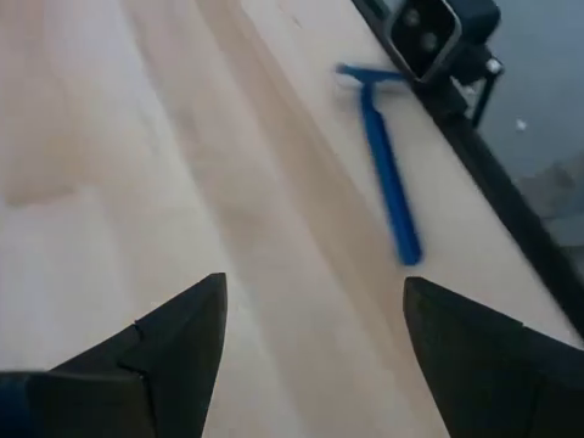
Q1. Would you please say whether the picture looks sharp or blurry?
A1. Somewhat blurry

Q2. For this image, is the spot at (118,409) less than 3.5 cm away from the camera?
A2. No

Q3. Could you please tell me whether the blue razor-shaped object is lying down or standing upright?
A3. Lying down

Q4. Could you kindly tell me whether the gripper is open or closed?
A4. Open

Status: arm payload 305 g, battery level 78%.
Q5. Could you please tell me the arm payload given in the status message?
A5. 305 g

